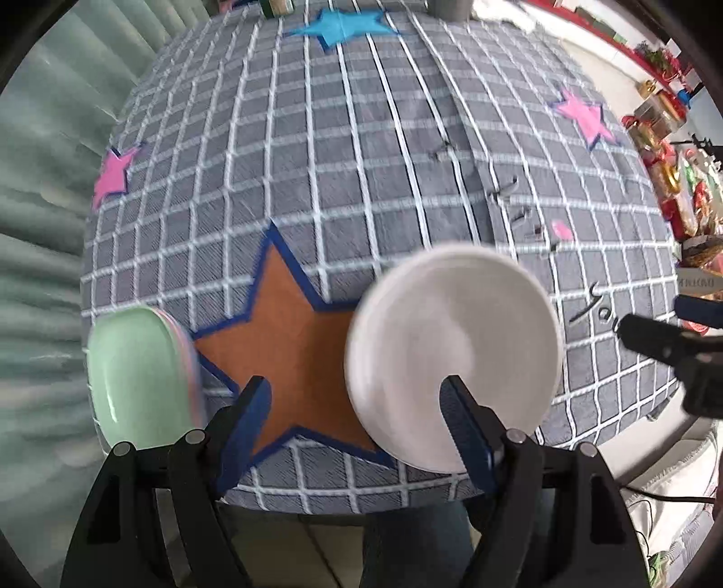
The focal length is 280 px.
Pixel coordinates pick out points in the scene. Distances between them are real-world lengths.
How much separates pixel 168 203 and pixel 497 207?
0.313 meters

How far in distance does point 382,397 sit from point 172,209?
258 mm

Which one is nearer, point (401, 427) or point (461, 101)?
point (401, 427)

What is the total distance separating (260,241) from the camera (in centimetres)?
21.1

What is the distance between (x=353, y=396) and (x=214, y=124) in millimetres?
307

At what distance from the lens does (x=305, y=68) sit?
234mm

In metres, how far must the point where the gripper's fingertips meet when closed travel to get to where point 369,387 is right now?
0.027

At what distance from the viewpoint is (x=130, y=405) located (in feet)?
0.583

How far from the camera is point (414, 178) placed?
0.692 ft

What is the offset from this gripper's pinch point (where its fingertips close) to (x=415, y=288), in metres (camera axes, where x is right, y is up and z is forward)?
(0.035, 0.044, 0.036)

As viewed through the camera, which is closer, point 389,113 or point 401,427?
point 401,427

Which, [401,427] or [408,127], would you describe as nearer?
[401,427]

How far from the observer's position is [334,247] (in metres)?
0.208

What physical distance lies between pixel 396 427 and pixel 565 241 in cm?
21.8

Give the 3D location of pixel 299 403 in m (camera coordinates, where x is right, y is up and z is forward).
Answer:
(-0.044, -0.074, 0.195)

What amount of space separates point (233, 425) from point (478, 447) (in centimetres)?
7.7

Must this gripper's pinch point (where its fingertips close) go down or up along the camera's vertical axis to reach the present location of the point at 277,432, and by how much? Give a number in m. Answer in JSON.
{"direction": "down", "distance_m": 0.064}

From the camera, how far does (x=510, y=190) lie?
205 mm

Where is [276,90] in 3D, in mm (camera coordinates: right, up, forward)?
(-90, 237, 230)

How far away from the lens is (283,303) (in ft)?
0.671

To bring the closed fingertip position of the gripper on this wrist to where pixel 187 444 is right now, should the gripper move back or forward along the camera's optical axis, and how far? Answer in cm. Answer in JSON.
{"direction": "back", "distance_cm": 6.7}

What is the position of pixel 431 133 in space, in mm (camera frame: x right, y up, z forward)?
(68, 158, 215)

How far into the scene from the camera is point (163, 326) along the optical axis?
0.578ft

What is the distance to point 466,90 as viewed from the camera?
22.0cm

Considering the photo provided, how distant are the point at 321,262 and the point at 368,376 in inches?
3.77
